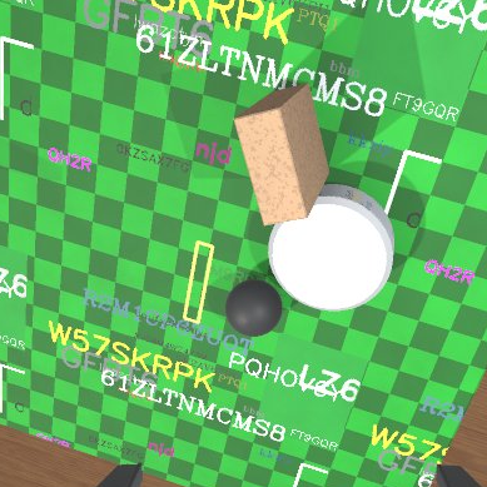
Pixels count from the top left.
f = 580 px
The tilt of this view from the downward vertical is 28 deg.
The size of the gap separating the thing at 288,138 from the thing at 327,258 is 0.3 inches.
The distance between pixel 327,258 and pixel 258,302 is 2.4 inches.
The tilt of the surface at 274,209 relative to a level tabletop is 0 deg.
